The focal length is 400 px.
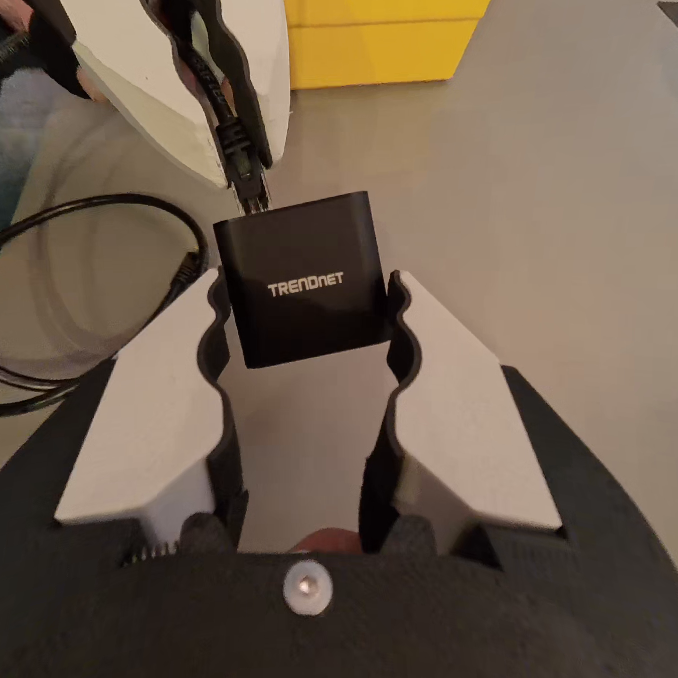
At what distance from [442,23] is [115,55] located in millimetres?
275

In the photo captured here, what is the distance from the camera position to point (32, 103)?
0.310 metres

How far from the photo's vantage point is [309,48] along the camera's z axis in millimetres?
284

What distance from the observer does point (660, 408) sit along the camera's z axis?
0.777 ft

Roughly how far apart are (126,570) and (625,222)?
34.5 centimetres

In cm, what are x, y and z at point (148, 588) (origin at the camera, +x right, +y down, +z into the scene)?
(-2.4, 3.0, 5.0)

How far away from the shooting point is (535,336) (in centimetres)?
24.7

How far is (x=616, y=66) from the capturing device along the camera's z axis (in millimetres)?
370

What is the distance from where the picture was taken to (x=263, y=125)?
0.122 metres

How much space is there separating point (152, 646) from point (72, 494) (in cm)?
2.8

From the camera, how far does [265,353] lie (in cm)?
13.4

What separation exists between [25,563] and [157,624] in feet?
0.075

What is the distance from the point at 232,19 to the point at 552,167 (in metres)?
0.273

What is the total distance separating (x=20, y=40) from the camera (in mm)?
145

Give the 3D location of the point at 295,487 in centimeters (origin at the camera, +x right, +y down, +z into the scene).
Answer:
(-2.3, 7.0, 20.0)

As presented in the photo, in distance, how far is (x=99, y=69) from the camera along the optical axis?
105 millimetres

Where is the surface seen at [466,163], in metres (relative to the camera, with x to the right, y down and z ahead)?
(0.093, -0.134, 0.302)

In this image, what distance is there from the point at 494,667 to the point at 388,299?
0.096 m
